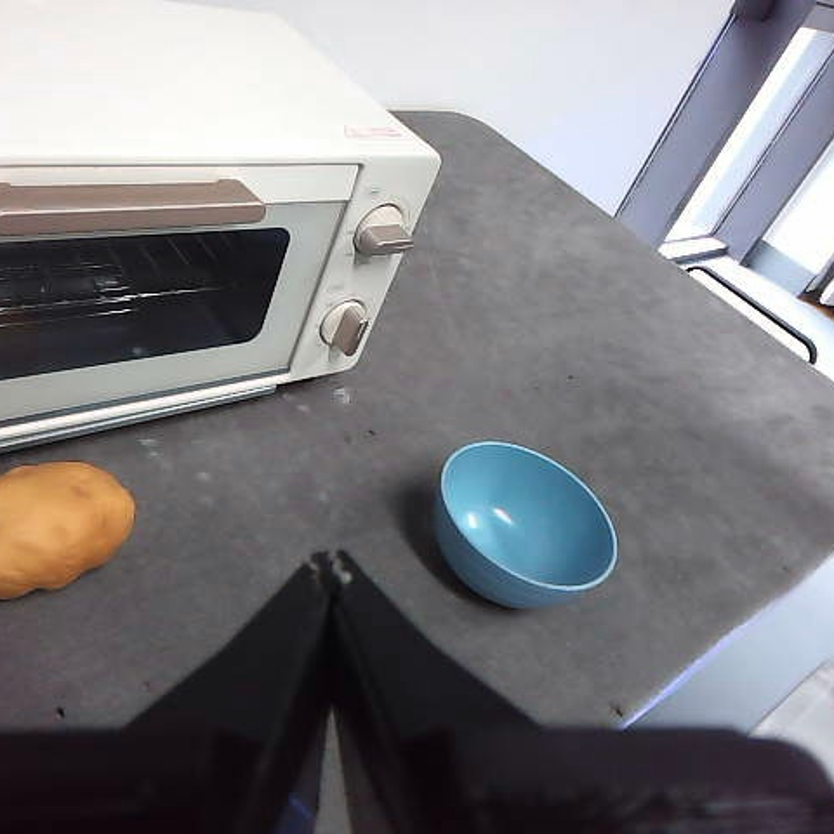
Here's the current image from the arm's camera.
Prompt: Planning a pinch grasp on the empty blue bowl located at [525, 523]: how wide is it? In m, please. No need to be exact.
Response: 0.12 meters

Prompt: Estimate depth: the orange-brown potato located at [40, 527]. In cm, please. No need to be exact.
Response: 39 centimeters

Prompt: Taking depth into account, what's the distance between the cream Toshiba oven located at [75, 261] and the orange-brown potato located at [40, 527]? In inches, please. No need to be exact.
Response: 5 inches

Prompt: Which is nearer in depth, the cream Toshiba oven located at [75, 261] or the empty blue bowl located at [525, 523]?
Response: the cream Toshiba oven

